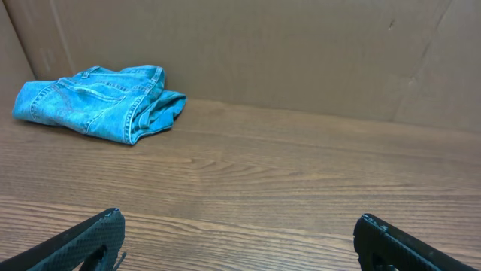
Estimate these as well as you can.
what's the side-to-side gap from the fingers to the light-blue garment at (x=114, y=105)
A) 23 centimetres to the right
B) 23 centimetres to the left
B
Going 75 centimetres along the direction the fingers point: short of the light-blue garment at (x=114, y=105) still?
A) No
B) Yes
A
